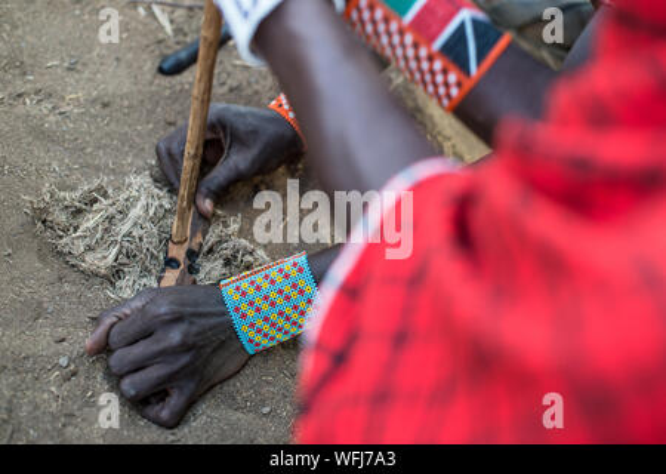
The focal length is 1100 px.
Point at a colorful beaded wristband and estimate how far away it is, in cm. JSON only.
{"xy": [270, 302], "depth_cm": 78.4}
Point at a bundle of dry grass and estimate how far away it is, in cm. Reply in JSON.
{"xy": [133, 233], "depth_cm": 85.0}
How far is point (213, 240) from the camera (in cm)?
87.5
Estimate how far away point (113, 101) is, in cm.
96.4
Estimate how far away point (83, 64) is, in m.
0.981
